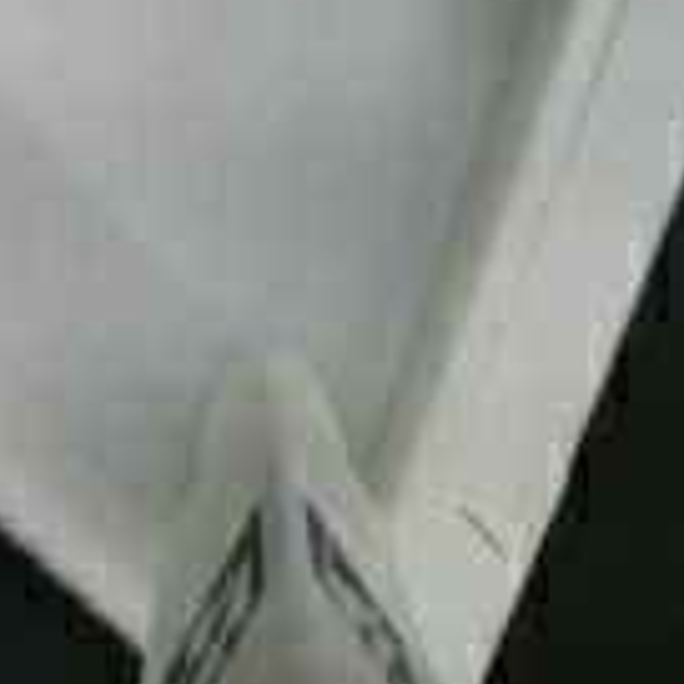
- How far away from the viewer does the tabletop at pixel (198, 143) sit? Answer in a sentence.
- The picture puts the tabletop at pixel (198, 143) at a depth of 16.8 centimetres.
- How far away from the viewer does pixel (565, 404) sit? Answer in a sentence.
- The picture puts pixel (565, 404) at a depth of 15.9 centimetres.
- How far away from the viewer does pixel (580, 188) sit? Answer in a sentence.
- The picture puts pixel (580, 188) at a depth of 15.5 centimetres.
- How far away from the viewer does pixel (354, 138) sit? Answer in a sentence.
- The picture puts pixel (354, 138) at a depth of 17.3 centimetres.
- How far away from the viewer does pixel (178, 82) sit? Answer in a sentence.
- The picture puts pixel (178, 82) at a depth of 16.6 centimetres.
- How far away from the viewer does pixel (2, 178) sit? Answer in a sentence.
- The picture puts pixel (2, 178) at a depth of 16.3 centimetres.
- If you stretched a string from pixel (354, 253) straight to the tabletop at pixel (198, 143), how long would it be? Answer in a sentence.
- Measured in 3D, the distance from pixel (354, 253) to the tabletop at pixel (198, 143) is 3.6 centimetres.
